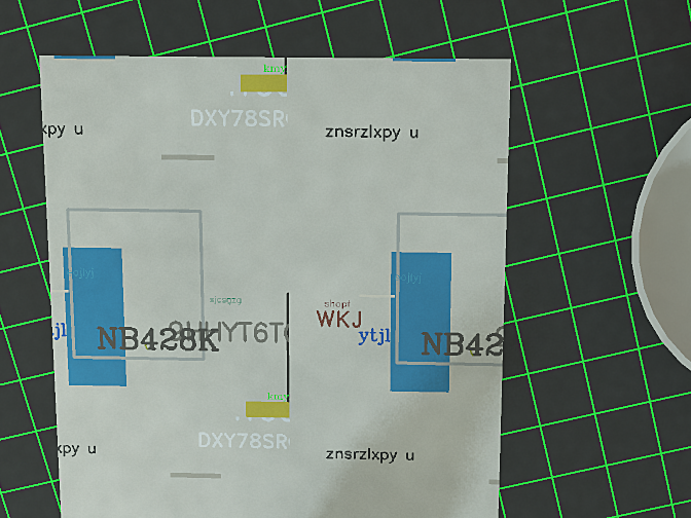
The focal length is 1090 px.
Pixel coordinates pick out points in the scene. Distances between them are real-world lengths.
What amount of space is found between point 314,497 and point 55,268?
6.38 inches

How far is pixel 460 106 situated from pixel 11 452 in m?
0.27

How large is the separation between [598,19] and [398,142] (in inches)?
4.04

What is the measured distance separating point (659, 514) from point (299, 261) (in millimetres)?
207

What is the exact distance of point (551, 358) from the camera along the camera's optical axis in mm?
499

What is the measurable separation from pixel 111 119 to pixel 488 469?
0.24m

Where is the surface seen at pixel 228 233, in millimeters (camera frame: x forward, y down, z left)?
(500, -12, 53)

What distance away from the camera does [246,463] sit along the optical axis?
519 millimetres

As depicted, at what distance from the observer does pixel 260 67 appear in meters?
0.49

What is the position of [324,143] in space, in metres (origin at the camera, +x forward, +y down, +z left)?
(0.489, -0.052, 0.009)

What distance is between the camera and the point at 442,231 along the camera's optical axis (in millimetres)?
492

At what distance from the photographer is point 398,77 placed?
18.97 inches

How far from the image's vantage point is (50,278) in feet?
1.67

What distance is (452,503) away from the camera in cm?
51.5

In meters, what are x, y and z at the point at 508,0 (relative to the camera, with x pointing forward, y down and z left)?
(0.473, -0.113, -0.071)

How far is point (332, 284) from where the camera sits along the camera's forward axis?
0.50 meters

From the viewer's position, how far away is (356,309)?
50.2 cm

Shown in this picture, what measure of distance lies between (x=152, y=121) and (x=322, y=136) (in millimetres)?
77
